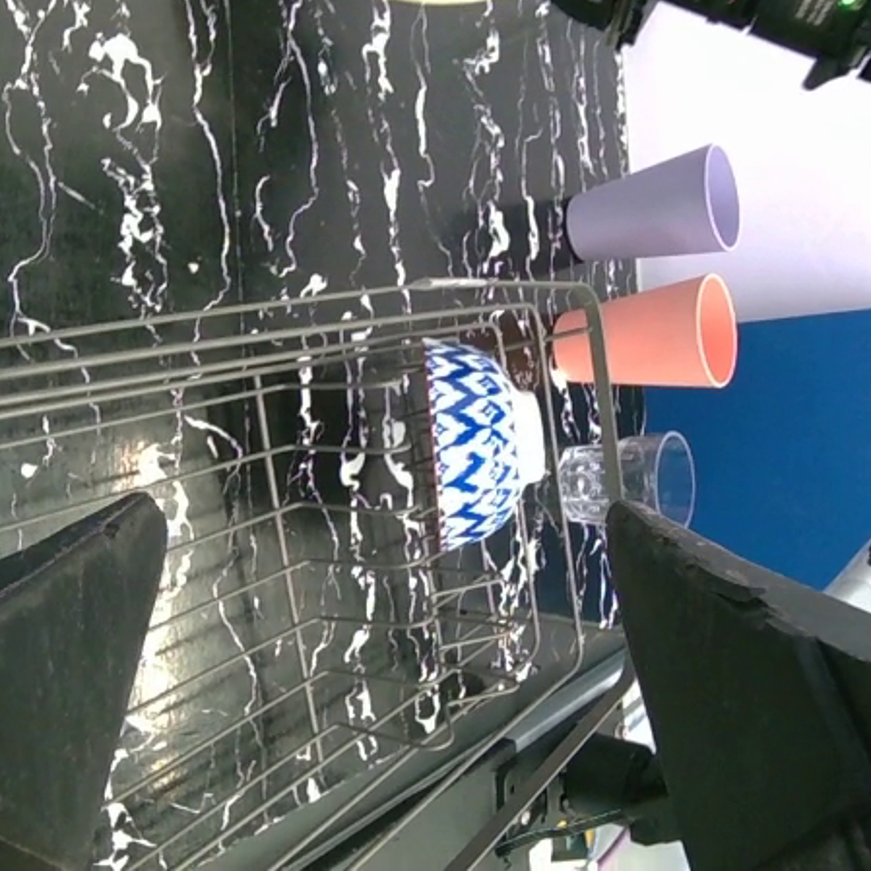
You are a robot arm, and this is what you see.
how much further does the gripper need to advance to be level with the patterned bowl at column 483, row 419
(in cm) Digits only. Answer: 14.9
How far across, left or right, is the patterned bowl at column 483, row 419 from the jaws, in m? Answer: right 0.042
